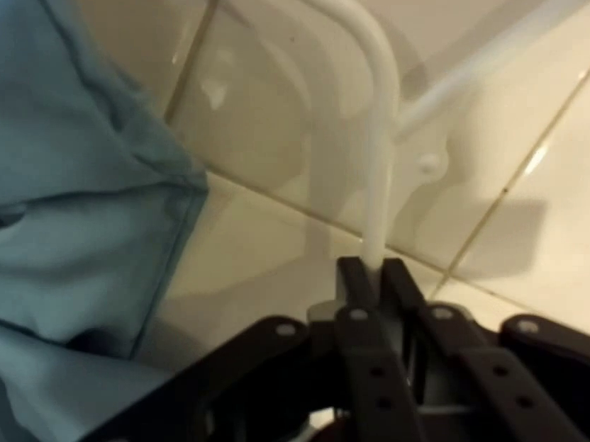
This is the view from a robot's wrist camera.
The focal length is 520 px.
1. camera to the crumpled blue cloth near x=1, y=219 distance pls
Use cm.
13.9
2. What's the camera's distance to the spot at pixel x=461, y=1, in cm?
15.2
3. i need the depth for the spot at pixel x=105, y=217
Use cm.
14.6
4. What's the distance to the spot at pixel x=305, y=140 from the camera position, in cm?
16.7
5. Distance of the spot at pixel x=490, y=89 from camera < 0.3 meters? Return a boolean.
true
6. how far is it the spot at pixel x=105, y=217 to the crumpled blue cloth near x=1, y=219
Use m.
0.027
